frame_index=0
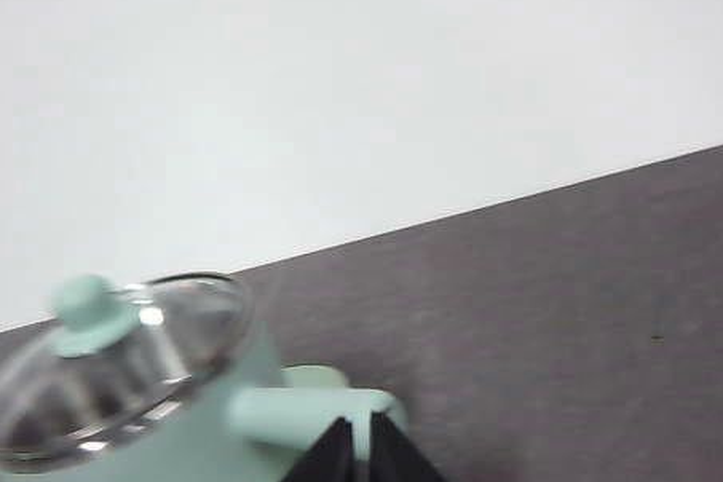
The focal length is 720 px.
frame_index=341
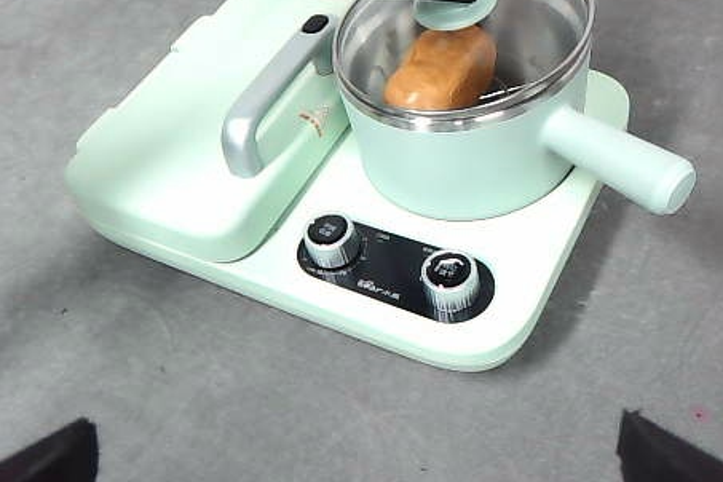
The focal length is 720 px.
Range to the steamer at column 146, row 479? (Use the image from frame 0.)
~33 cm

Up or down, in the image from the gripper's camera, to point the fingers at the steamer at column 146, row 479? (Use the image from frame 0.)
down

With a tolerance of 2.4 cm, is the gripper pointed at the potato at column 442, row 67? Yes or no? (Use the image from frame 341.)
no

